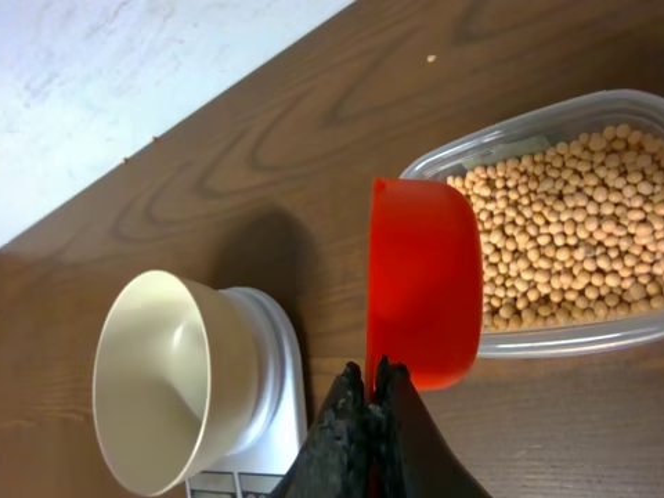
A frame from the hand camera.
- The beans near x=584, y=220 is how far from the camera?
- Somewhere near 0.216m.
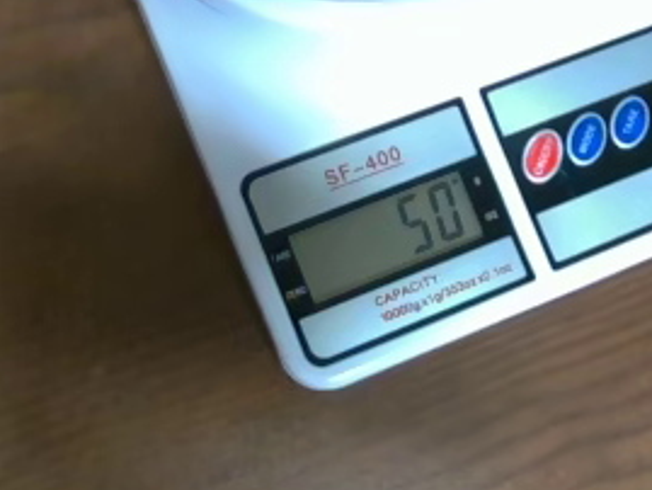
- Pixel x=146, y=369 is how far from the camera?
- Somewhere near 0.219m.
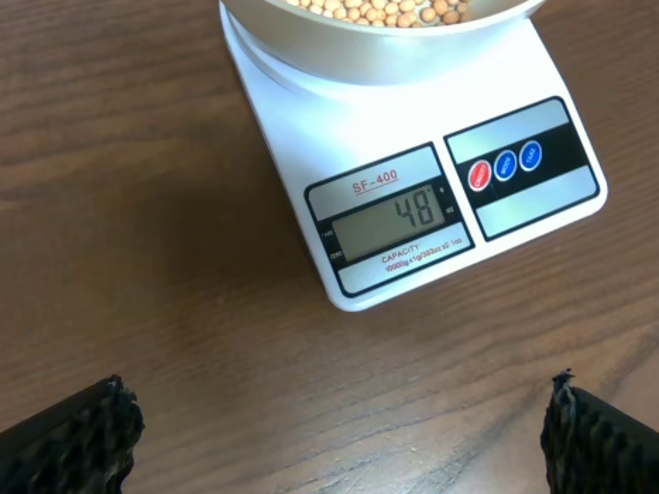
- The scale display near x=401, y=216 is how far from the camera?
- Somewhere near 0.215m.
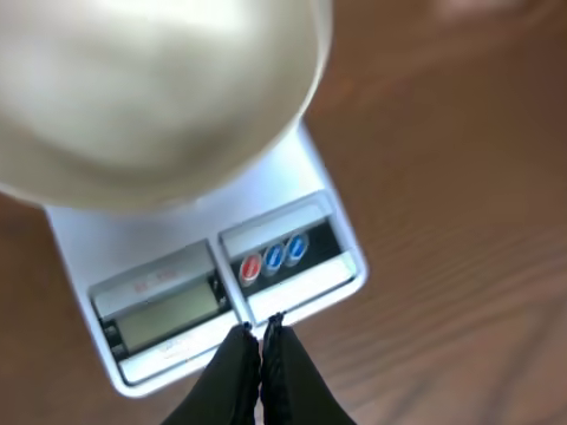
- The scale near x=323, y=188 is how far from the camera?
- Somewhere near 0.231m.
